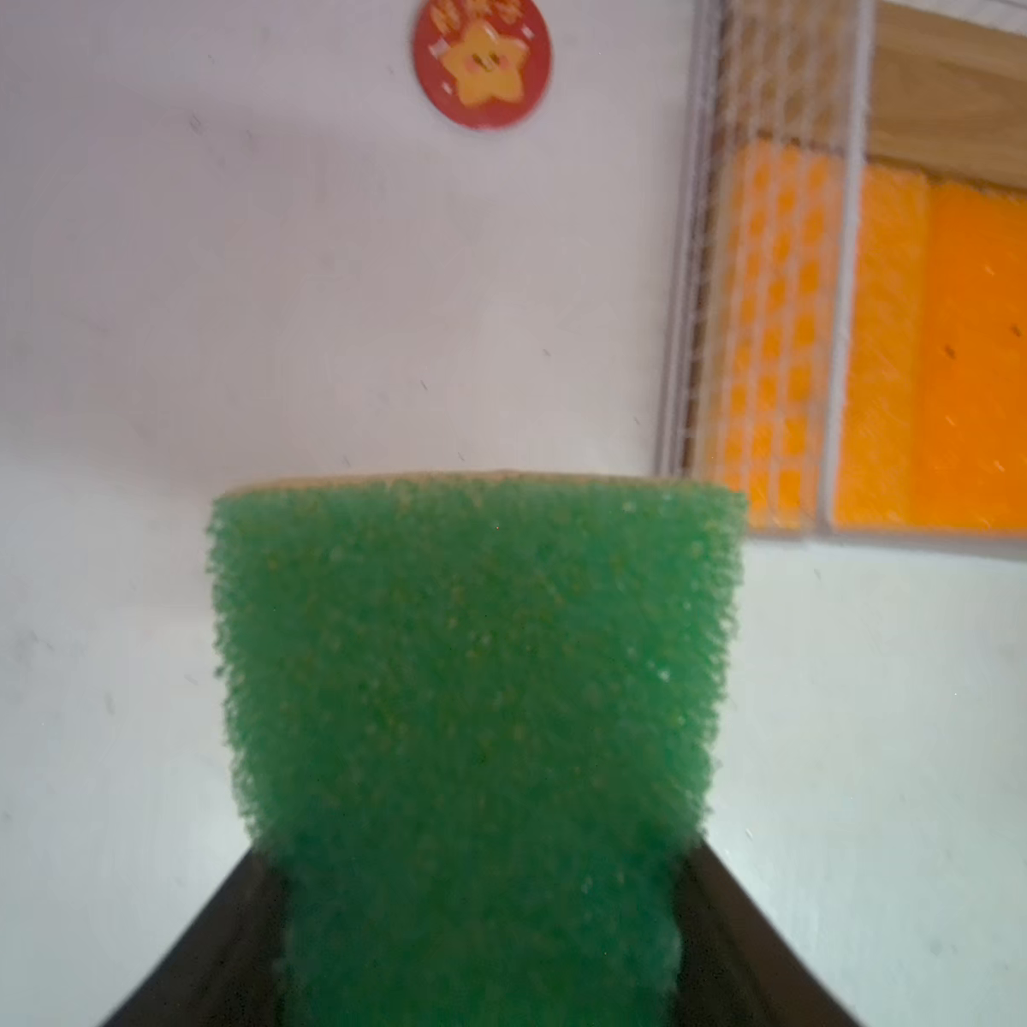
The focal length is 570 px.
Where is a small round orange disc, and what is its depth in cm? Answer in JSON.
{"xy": [480, 40], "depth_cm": 20.1}
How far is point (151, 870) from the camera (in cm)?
19.3
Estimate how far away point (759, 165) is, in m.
0.186
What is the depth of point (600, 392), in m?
0.213
